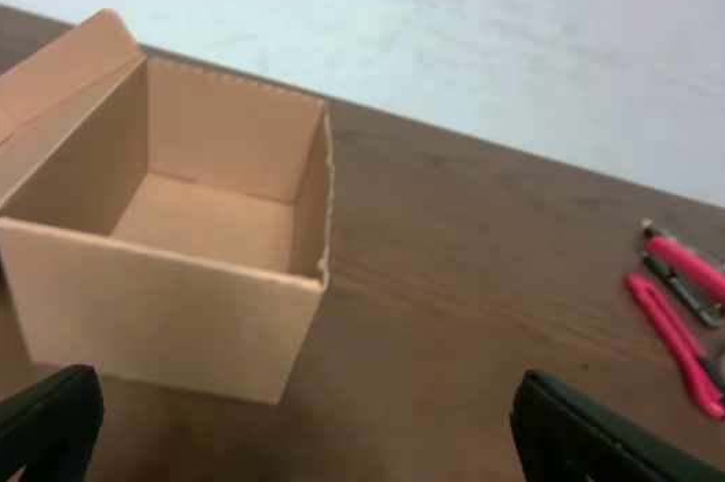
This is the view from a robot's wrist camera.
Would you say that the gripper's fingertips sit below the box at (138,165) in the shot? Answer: yes
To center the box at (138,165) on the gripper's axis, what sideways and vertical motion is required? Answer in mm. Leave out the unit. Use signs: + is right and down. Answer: [-130, 33]
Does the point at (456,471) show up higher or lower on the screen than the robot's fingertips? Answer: lower
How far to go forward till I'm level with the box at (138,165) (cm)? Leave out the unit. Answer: 26.6
